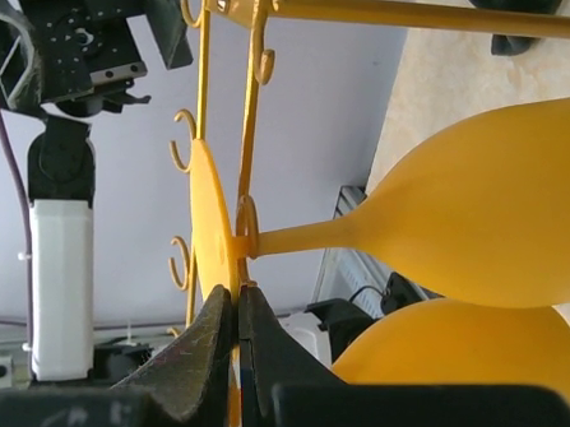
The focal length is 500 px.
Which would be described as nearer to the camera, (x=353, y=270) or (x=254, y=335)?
(x=254, y=335)

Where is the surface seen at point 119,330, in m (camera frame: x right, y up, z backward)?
(-0.298, -0.211, -0.876)

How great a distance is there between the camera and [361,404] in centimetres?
3.3

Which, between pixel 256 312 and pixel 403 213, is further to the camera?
pixel 403 213

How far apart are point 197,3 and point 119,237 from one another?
37.9 centimetres

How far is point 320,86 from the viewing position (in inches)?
29.14

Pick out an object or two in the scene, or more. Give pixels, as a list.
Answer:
- translucent yellow plastic wine glass (509, 216)

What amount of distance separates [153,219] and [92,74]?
0.43 meters

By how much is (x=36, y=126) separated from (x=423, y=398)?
0.71 m

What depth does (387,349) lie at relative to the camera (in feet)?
0.76

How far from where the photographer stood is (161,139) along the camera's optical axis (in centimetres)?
71.8

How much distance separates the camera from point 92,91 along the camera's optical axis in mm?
374

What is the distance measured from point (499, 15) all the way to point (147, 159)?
1.905ft

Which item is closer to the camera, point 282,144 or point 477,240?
point 477,240

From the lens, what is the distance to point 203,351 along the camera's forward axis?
0.296 feet

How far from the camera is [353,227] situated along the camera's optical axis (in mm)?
176

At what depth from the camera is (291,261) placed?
36.22 inches

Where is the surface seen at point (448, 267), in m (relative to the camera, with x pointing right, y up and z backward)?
(0.055, -0.018, -0.172)
